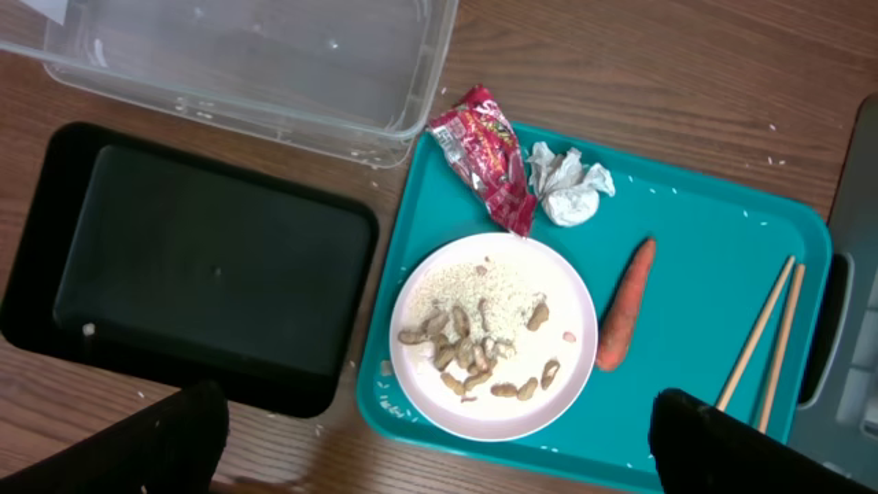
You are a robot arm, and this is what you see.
If this photo were rotated 90 degrees counterclockwise, would the red wrapper be below or above the carrot?
Answer:
below
Which way must the camera pan, left or right, for the black tray at (187, 253) to leave the frame without ever passing the middle?
Answer:
right
Does a rightward nudge carry the black tray at (187, 253) away from the centre or toward the centre of the image?
Answer:
toward the centre
